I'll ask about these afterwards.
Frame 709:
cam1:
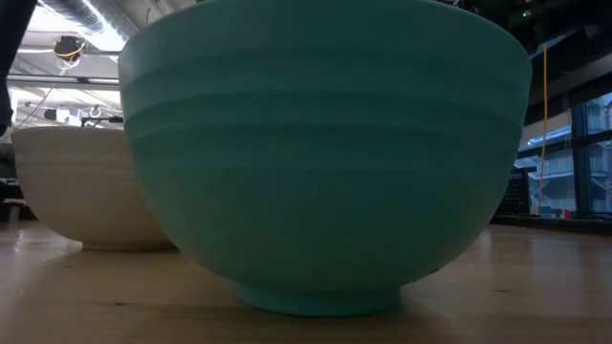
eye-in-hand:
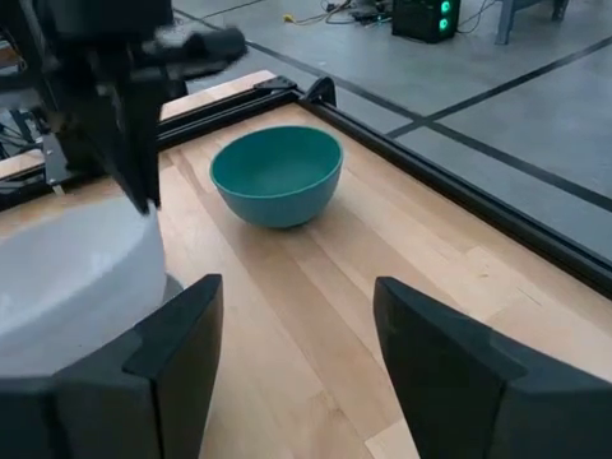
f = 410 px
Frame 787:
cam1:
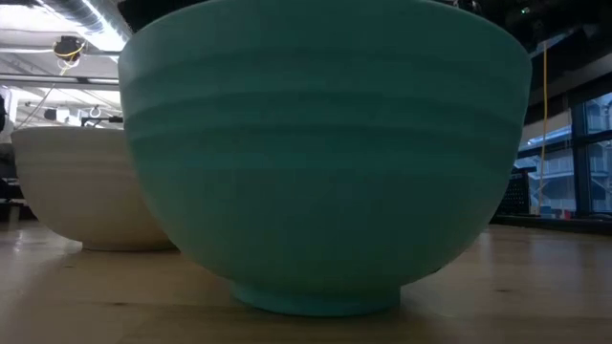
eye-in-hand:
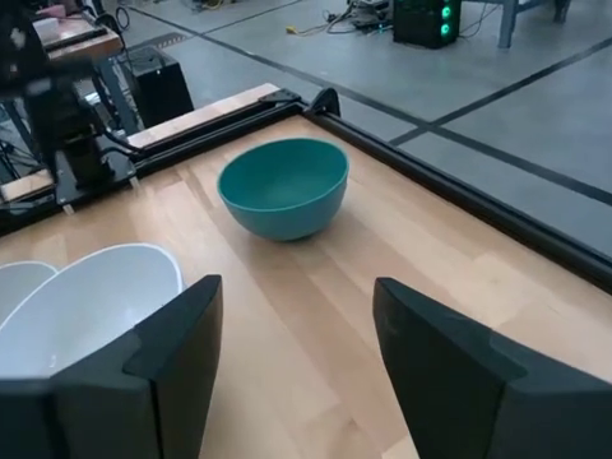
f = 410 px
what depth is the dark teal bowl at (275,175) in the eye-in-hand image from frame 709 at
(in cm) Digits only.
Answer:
53.4
